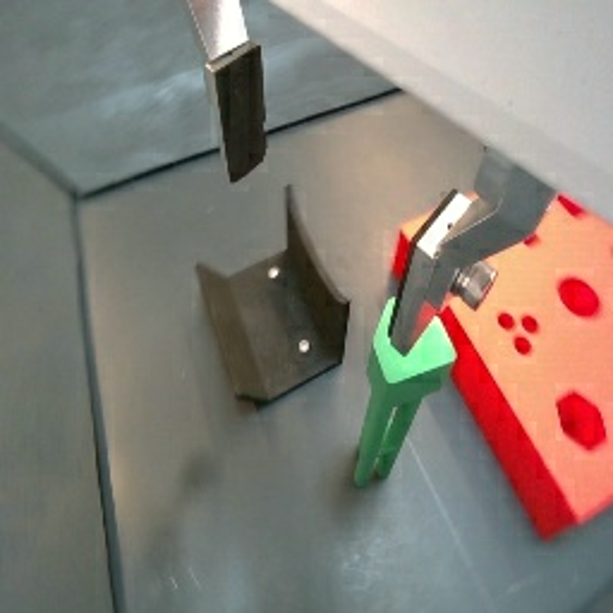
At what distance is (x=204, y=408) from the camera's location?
34.2 cm

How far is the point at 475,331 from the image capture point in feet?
1.04

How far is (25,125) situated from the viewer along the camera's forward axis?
1.509 feet

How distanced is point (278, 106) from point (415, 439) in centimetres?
38.0

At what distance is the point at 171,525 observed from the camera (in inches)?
11.66

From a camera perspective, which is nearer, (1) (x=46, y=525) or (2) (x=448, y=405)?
(1) (x=46, y=525)

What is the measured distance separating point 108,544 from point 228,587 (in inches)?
3.90

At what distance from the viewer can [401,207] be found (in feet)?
1.50

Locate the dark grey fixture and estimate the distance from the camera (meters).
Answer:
(278, 324), 0.375 meters

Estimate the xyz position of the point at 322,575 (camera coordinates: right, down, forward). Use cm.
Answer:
(1.7, 15.3, 28.1)

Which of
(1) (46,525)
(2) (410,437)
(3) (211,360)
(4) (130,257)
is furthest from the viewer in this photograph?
(4) (130,257)

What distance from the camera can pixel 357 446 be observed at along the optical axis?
325 mm

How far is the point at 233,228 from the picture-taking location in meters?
0.44

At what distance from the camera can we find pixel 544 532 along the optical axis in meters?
0.28

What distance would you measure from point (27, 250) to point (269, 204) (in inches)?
10.13

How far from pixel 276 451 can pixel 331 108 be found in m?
0.39

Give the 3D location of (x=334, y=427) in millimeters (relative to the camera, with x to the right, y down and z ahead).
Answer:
(31, 81, 333)

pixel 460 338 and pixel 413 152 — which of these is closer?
pixel 460 338
